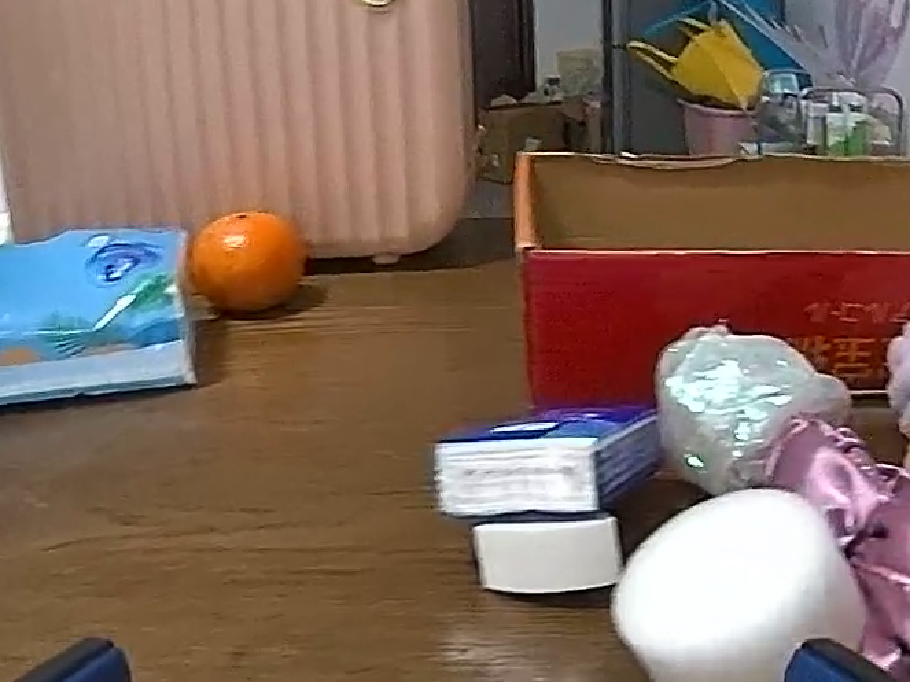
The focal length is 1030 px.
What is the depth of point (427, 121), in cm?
59.2
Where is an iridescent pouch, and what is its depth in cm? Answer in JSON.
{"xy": [726, 397], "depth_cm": 33.1}
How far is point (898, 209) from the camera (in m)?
0.602
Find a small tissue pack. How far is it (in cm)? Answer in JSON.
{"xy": [535, 460], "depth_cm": 30.0}
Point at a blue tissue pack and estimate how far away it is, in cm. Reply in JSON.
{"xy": [55, 317], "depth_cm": 44.2}
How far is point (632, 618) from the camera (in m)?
0.246
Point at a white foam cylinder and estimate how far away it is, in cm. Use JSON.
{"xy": [743, 604], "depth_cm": 23.1}
